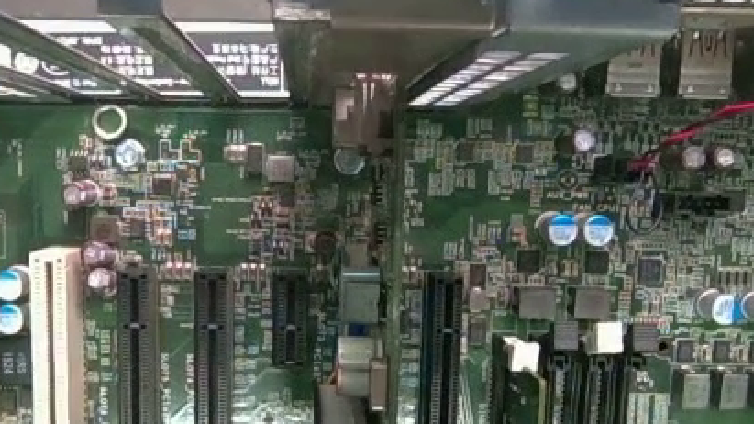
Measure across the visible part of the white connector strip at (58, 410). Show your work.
Real size ≈ 1.3 cm
Endpoints: (34, 411), (86, 410)
Size in the image = √((86 - 34)² + (411 - 410)²) = 52 px
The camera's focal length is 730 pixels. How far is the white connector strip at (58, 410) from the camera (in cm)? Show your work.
Distance = focal length × real size / size in the image = 730 × 1.3 / 52 = 18.2 cm
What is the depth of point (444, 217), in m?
0.195
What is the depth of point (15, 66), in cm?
13.8
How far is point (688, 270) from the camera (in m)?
0.197
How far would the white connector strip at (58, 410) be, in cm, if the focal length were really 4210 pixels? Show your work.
Distance = focal length × real size / size in the image = 4210 × 1.3 / 52 = 105.2 cm
